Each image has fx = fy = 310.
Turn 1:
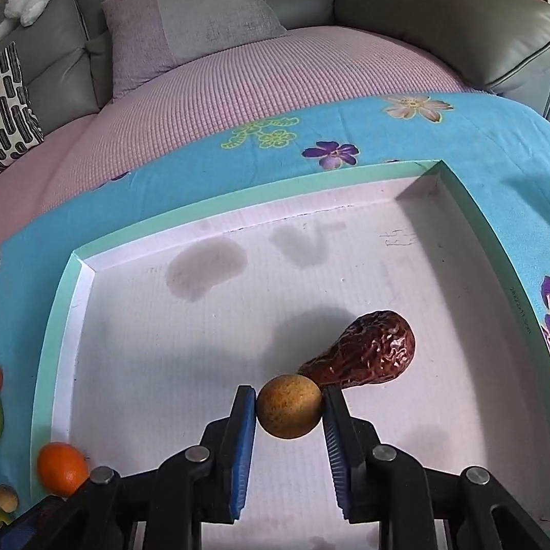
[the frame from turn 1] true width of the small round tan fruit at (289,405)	0.025 m
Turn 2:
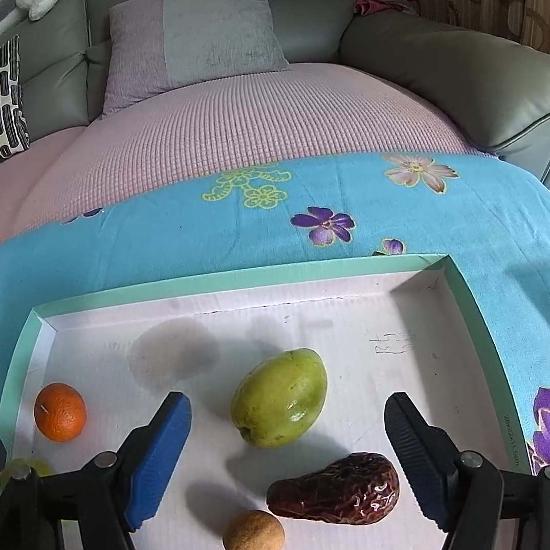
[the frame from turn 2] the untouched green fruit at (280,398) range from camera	0.125 m
